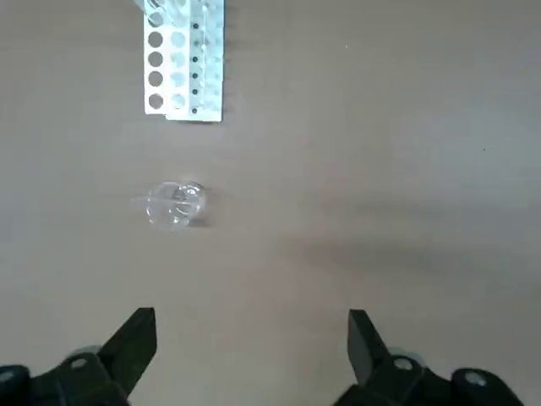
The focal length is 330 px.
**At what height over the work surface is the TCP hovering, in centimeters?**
45.4cm

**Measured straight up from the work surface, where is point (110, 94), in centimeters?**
0.0cm

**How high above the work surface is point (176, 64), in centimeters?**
9.7cm

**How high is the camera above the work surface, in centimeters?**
60.1cm

